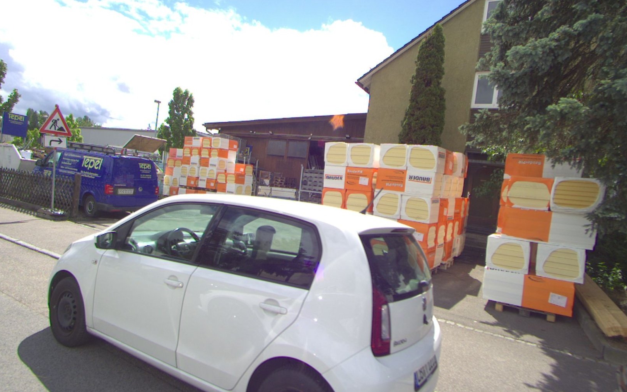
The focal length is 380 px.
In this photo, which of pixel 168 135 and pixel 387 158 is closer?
pixel 387 158

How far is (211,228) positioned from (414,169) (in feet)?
18.7

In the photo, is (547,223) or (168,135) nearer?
(547,223)

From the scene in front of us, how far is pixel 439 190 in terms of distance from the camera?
25.0 feet

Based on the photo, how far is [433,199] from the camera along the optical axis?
24.2 ft

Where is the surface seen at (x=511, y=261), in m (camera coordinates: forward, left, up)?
(5.91, -3.06, -0.97)

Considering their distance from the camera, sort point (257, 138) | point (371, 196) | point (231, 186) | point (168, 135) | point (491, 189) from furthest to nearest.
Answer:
point (168, 135) > point (257, 138) > point (231, 186) > point (491, 189) > point (371, 196)

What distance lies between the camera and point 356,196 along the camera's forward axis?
8250 mm

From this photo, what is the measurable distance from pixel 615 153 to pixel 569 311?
230 cm

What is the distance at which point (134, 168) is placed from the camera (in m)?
11.8

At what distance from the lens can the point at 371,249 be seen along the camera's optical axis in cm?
209

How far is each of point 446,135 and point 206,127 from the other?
1847cm

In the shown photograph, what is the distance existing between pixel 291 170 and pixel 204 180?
640 centimetres

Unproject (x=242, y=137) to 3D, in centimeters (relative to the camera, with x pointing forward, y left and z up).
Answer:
(2605, 483, 384)

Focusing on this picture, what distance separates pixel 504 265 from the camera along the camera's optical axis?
19.6 feet

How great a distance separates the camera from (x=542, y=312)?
5.65 meters

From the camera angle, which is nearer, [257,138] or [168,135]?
[257,138]

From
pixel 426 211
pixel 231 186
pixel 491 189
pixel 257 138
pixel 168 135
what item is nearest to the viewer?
pixel 426 211

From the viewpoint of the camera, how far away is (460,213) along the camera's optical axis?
30.0ft

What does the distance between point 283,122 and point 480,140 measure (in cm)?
1756

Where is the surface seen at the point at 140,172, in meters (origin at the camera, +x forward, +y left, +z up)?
(11.88, 5.40, 0.69)

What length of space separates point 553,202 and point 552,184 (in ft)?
0.84

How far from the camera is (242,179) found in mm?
18148
